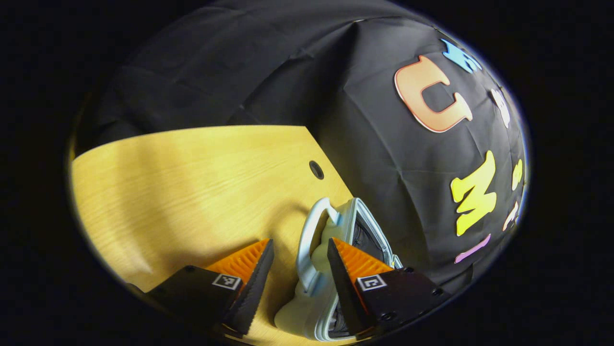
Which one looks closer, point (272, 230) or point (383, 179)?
point (272, 230)

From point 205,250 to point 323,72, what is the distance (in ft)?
1.803

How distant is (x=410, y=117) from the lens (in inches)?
13.66

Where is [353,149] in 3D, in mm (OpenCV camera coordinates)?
(146, -90, 438)

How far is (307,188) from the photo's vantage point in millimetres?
282

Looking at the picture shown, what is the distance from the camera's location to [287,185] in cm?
24.0

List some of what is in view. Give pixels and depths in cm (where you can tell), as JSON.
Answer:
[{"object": "counter", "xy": [192, 183], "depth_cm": 11.8}, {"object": "pale handle", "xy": [307, 249]}, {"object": "suitcase", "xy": [310, 309]}]

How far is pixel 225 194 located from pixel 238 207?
21mm

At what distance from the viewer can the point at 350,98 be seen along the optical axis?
0.389 m

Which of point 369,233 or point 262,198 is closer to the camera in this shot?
point 262,198

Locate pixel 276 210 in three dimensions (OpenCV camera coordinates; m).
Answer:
(-0.038, 0.051, 0.191)

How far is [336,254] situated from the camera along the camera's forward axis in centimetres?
10.9

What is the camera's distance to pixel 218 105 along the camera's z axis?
413 millimetres

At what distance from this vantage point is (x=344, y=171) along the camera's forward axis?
475 millimetres

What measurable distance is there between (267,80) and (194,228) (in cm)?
52.5

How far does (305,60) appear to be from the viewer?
0.363 meters

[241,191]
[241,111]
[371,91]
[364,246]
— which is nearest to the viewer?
[241,191]

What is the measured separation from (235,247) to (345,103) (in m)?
0.466
